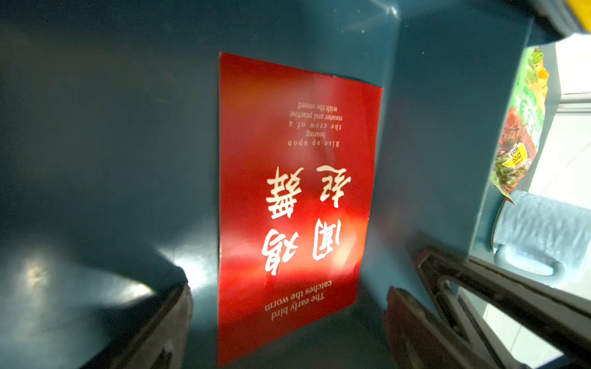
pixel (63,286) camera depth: 7.0 centimeters
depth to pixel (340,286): 14.7 centimeters
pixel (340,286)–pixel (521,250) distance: 32.5 centimeters
